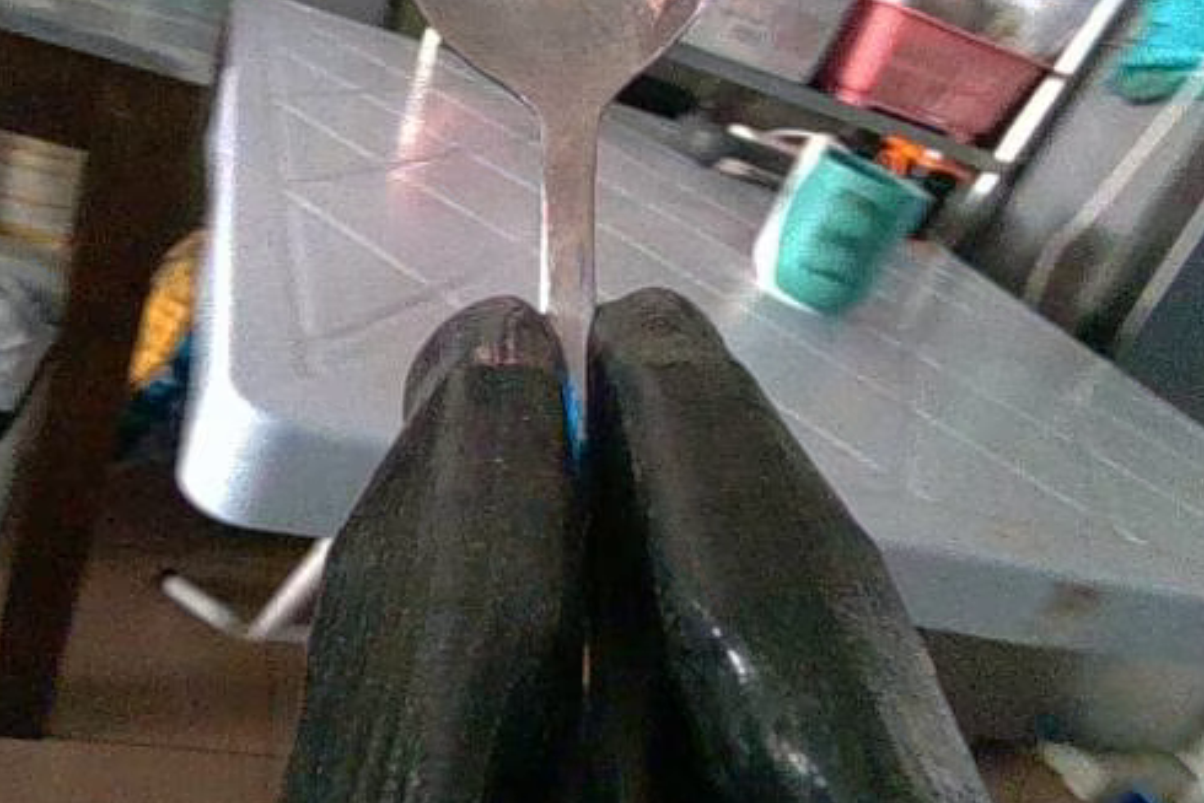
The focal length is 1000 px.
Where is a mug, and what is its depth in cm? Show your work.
Position in the image: (844, 209)
Opposite edges: (776, 203), (882, 260)
Apparent span = √((882 − 776)² + (260 − 203)²) = 120 px
Physical span ≈ 7.6 cm
Distance from the camera = focal length × physical span ÷ apparent span = 1000 × 7.6 ÷ 120 = 63.3 cm
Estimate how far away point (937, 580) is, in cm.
39.5
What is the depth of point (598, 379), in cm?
8.6
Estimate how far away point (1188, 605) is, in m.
0.440
